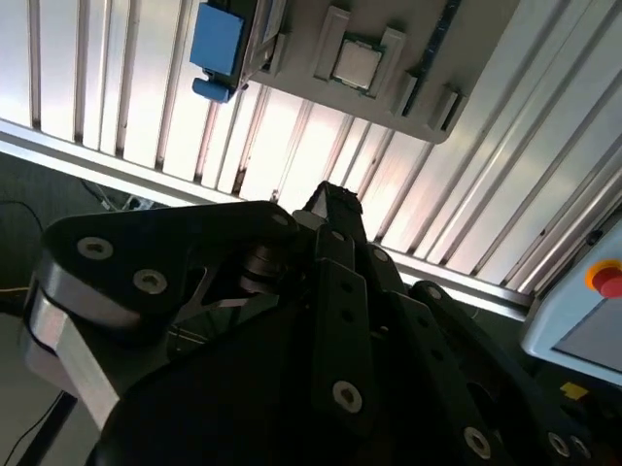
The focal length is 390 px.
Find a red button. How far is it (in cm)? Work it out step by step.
Location: (607, 281)
Edge pixels: (606, 268), (606, 297)
Apparent size = 297 - 268 = 29 px
Physical size ~ 2.8 cm
Depth = focal length * physical size / apparent size = 390 * 2.8 / 29 = 37.7 cm
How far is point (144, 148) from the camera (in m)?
0.38
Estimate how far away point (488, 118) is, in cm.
34.9
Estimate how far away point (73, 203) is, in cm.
139.6
